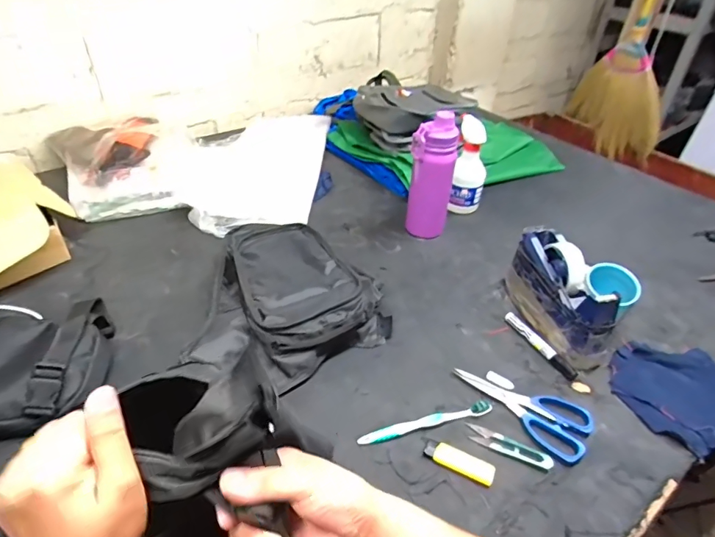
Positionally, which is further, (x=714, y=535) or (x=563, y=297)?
(x=714, y=535)

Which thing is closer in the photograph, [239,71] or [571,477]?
[571,477]

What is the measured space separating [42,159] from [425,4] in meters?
1.19

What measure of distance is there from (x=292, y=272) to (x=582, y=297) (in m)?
0.43

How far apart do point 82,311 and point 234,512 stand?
0.44m

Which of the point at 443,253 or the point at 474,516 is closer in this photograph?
the point at 474,516

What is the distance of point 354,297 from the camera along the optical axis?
629 mm

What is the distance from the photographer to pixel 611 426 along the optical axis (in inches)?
22.18

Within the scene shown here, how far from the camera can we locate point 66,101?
100.4cm

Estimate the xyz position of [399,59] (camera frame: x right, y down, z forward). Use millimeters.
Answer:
(144, -713, 1509)

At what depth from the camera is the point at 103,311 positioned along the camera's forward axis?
0.67 m

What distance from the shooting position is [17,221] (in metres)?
0.69

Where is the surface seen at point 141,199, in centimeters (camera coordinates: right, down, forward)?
(-43.0, -13.7, 87.8)

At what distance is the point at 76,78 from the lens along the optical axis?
0.99 m

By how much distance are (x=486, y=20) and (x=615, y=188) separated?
0.80 meters

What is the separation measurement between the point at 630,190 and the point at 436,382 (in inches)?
30.95

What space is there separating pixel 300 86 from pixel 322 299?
2.994 ft

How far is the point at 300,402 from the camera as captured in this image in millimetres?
565

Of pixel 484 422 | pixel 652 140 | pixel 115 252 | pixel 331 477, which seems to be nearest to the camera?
pixel 331 477

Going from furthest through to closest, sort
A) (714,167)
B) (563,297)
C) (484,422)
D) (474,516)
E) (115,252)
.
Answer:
(714,167) > (115,252) > (563,297) > (484,422) > (474,516)

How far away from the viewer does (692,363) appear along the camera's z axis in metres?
0.63

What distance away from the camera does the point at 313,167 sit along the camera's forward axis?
1046mm

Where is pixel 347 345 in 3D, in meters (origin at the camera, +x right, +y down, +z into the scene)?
(-0.015, 0.114, 0.656)
